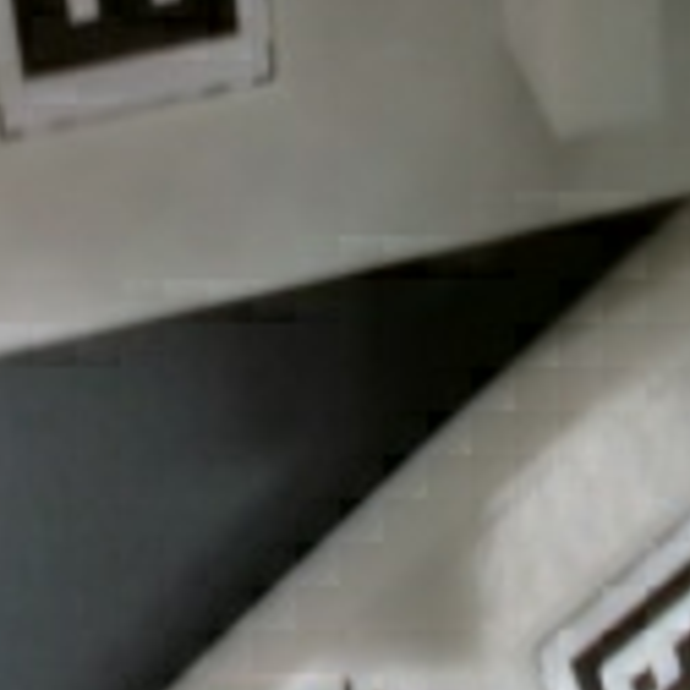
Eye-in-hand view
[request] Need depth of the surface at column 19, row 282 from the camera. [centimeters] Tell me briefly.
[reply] The depth of the surface at column 19, row 282 is 8.1cm.
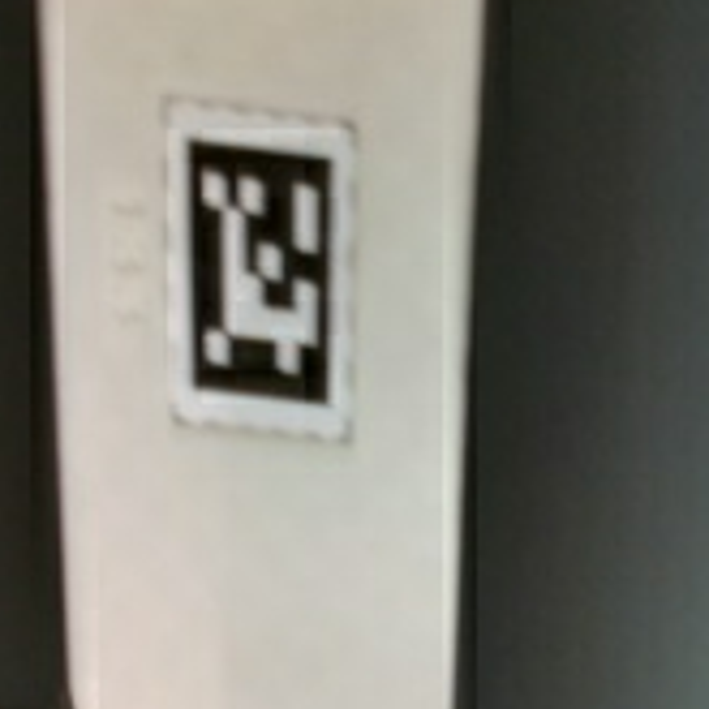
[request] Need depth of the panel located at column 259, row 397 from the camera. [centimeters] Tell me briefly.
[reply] The depth of the panel located at column 259, row 397 is 9.5cm.
